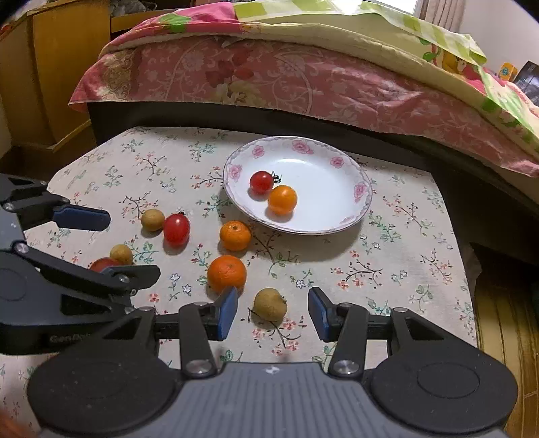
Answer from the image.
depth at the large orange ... 22 cm
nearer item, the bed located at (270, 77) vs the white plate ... the white plate
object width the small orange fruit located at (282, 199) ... 3 cm
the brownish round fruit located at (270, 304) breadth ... 3 cm
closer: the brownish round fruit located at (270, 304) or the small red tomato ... the brownish round fruit
